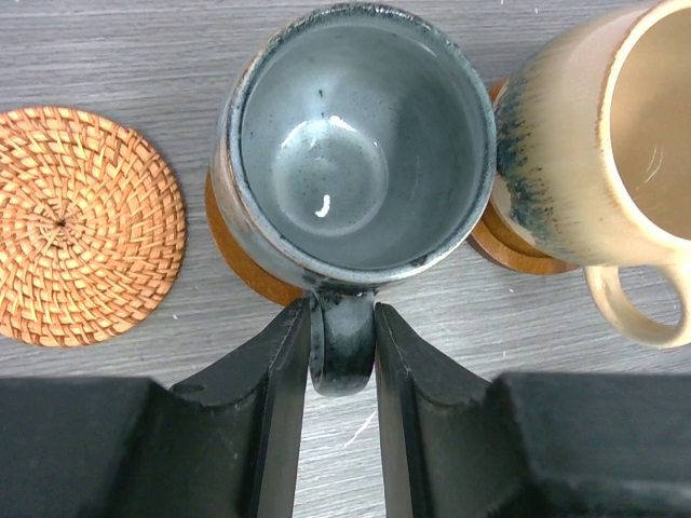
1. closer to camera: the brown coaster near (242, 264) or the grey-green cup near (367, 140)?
The grey-green cup
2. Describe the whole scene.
Seen from above, a glossy grey-blue mug sits on a brown coaster with its handle between two dark gripper fingers. To its right is a cream mug with a dark blue-green patch, also on a brown coaster. An empty round woven coaster lies on the left of the grey wood-grain surface.
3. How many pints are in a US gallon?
8 pints
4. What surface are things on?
A grey wood-grain tabletop
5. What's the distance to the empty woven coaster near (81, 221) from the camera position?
~18.8 centimetres
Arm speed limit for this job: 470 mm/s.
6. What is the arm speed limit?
470 mm/s
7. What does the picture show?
A gripper's two dark fingers are at the handle of a grey-blue mug, with a cream mug and a woven coaster nearby.
